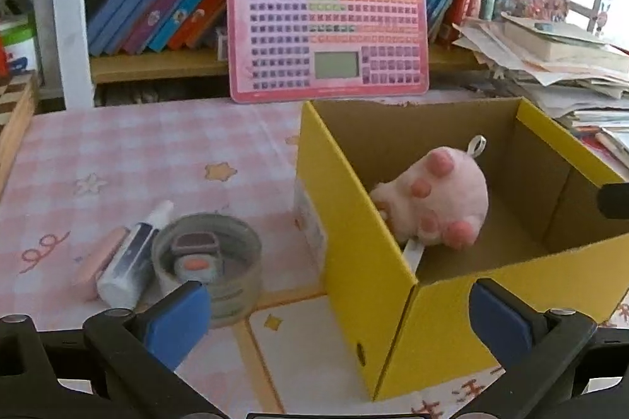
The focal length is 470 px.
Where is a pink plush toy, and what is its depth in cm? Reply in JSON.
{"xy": [438, 195], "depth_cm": 36.9}
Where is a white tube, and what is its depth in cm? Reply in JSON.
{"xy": [132, 259], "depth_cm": 32.7}
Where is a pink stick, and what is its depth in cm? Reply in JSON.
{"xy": [97, 259], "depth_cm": 33.2}
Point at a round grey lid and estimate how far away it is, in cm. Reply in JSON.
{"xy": [207, 262], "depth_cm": 32.7}
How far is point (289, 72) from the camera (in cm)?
65.1
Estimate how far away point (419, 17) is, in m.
0.718
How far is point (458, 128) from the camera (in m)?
0.454
